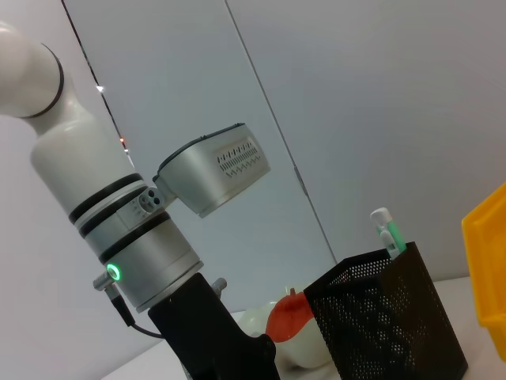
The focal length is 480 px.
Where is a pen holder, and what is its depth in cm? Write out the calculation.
Position in the image: (380, 316)
Endpoints: (330, 350), (440, 303)
Size in pixels = √((440 - 330)² + (350 - 303)²) = 120 px
Physical size ≈ 9.6 cm
Distance from the camera = focal length · physical size / size in pixels = 480 · 9.6 / 120 = 38.4 cm
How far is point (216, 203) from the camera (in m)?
0.35
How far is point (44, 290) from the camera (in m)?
0.85
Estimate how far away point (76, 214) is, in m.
0.36
